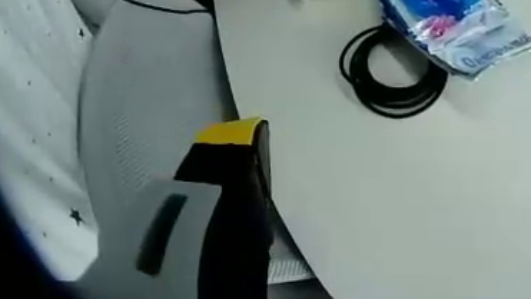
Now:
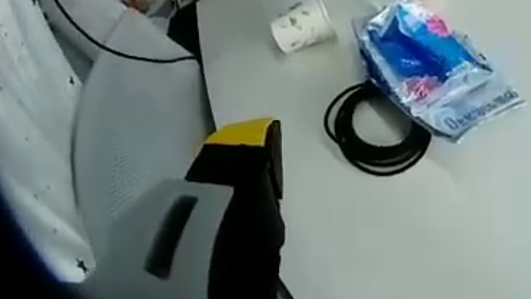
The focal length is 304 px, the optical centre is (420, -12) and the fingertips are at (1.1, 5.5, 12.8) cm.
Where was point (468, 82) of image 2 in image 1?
[485, 23]
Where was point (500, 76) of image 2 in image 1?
[515, 21]
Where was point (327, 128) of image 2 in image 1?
[342, 69]
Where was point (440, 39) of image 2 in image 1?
out of view
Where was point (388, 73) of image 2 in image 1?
[405, 13]
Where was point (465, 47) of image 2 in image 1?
out of view
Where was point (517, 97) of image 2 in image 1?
out of view
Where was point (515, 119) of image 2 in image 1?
out of view
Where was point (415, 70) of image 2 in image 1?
[433, 10]
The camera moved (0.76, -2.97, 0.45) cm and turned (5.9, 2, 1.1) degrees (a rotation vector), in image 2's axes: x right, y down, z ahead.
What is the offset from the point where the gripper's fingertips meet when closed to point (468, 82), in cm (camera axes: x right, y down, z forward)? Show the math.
Same point in image 1: (485, 23)
Lens distortion: too large to triangulate
Depth by eye ≈ 28.1 cm
Right of the camera ≈ 4.6 cm
Down from the camera ≈ 9.1 cm
Offset = (right, down, depth) − fingertips = (4.6, 9.1, 28.1) − (1.1, 5.5, 12.8) = (3.5, 3.6, 15.3) cm
Between the fingers? no
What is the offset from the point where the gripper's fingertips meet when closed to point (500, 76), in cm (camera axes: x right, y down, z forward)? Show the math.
Same point in image 1: (515, 21)
Lens distortion: too large to triangulate
Depth by eye ≈ 31.6 cm
Right of the camera ≈ 8.7 cm
Down from the camera ≈ 9.7 cm
Offset = (right, down, depth) − fingertips = (8.7, 9.7, 31.6) − (1.1, 5.5, 12.8) = (7.6, 4.2, 18.8) cm
Between the fingers? no
